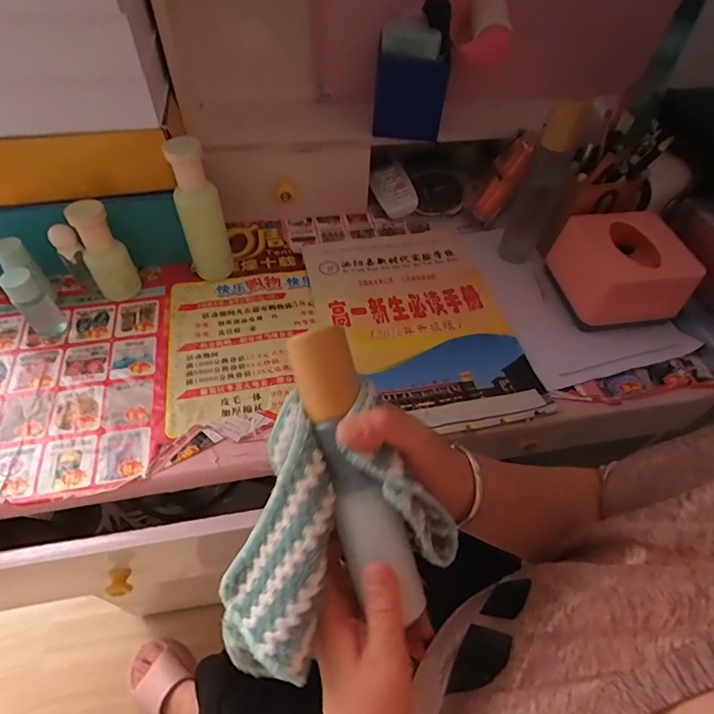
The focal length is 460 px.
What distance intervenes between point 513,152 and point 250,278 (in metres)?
0.366

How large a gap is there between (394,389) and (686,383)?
312 mm

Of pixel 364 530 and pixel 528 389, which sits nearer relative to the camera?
pixel 364 530

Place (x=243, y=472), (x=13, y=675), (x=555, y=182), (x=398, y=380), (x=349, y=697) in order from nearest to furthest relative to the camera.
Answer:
1. (x=349, y=697)
2. (x=243, y=472)
3. (x=398, y=380)
4. (x=555, y=182)
5. (x=13, y=675)

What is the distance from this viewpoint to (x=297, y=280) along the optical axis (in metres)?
0.550

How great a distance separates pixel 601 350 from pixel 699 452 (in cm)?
26.4

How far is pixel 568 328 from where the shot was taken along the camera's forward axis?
0.523 metres

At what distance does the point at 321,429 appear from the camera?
263 mm

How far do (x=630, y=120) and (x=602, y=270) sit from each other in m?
0.217

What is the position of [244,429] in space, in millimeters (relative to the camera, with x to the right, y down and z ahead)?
(-103, 66, 422)

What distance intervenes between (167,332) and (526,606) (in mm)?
411

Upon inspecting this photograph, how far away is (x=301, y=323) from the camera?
510mm

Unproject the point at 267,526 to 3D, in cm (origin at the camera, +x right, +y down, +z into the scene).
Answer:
(-5.0, 9.4, 25.7)

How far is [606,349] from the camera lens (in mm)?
504

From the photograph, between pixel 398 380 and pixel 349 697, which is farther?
pixel 398 380

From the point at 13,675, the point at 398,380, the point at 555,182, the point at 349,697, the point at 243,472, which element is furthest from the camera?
the point at 13,675

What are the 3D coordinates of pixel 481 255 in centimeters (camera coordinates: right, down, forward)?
(16.3, -13.3, 59.9)

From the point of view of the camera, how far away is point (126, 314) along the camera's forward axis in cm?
50.4

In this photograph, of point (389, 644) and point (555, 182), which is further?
point (555, 182)

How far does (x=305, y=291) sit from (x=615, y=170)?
14.70 inches

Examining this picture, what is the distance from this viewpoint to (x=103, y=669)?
2.942 feet

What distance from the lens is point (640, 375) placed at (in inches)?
19.03

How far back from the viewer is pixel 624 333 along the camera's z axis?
52.3 cm
